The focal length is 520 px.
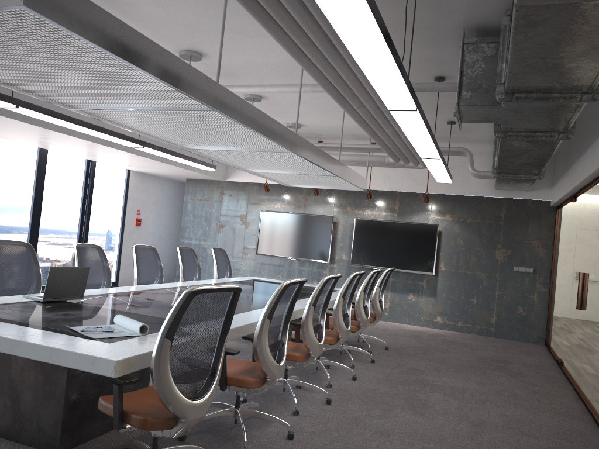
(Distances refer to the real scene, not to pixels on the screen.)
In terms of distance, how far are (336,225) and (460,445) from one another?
678cm

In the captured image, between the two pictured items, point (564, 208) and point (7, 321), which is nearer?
point (7, 321)

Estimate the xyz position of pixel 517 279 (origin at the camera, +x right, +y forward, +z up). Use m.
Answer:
(3.90, 9.28, -0.99)

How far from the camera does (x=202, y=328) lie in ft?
9.22

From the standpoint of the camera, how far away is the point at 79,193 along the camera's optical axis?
10.0 meters

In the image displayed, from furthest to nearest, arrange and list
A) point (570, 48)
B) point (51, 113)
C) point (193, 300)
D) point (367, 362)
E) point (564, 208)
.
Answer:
point (564, 208) > point (367, 362) > point (51, 113) > point (570, 48) > point (193, 300)

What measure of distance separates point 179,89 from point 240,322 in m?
1.79

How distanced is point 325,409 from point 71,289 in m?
2.34

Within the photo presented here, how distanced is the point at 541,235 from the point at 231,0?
7.18m

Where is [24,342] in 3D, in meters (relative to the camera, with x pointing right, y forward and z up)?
(-1.46, 2.76, -0.63)

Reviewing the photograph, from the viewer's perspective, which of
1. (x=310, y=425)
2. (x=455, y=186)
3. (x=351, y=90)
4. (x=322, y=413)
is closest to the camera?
(x=310, y=425)

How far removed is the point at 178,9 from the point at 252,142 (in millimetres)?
1337

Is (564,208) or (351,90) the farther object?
(564,208)

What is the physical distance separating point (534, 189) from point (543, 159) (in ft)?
10.7

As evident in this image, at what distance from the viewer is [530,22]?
8.85 feet

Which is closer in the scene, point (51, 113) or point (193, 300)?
point (193, 300)

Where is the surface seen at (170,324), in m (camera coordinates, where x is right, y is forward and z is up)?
(-0.63, 2.55, -0.49)

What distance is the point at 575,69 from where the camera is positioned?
3297 millimetres

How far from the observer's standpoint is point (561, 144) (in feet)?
27.4

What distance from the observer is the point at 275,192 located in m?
11.0

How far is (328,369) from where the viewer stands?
5836mm

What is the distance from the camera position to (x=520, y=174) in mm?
7490

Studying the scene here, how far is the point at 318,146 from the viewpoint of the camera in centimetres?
933
